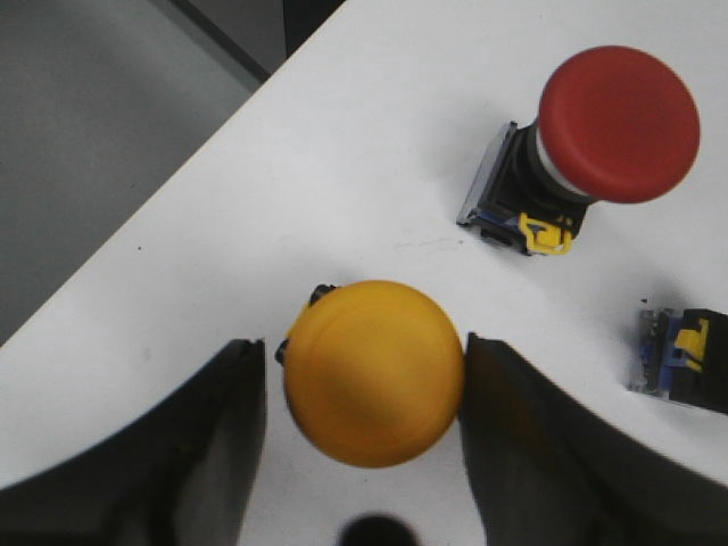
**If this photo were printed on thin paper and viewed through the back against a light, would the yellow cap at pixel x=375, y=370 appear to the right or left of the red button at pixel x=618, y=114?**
right

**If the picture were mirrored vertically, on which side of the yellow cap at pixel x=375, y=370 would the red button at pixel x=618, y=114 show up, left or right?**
right

